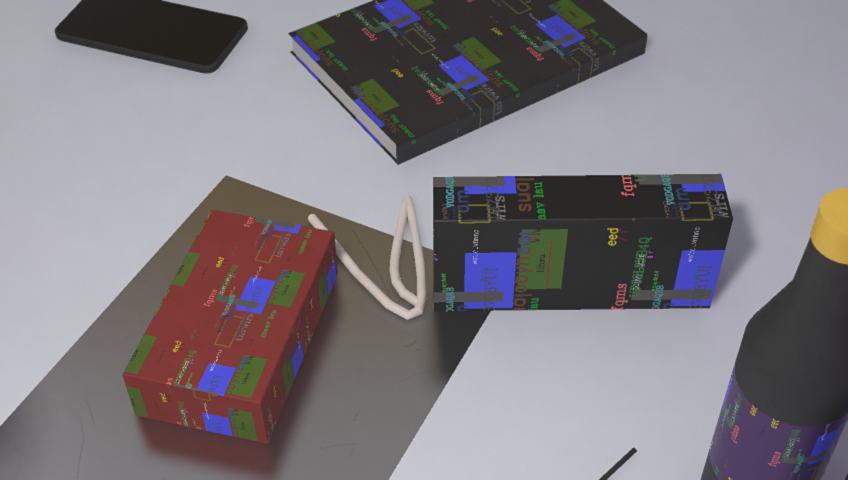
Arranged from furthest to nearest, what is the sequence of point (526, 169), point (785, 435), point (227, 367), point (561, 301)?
point (526, 169), point (561, 301), point (227, 367), point (785, 435)

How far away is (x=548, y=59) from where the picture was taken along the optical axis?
3.024 ft

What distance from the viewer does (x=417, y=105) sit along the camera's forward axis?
885 mm

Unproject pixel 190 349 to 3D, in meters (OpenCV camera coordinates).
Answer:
(-0.138, 0.065, 0.697)

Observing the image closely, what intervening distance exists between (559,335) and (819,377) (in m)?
0.230

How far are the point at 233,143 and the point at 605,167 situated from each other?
27.7 cm

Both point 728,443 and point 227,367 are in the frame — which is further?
point 227,367

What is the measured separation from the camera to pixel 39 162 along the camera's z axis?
873 millimetres

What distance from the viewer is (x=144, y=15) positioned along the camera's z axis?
3.231ft

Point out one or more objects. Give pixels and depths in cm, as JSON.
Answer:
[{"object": "phone", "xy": [154, 32], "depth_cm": 96.8}]

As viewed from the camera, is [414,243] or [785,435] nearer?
[785,435]

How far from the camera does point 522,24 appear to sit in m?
0.953

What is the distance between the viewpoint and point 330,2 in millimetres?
1010

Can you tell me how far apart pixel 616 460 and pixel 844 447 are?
135mm

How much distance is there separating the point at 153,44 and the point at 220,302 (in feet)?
1.052

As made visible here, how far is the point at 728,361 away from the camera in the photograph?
74.1 cm

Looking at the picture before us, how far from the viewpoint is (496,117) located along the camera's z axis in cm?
89.9

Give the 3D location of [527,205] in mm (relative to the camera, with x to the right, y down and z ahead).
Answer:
(63, -21, 718)
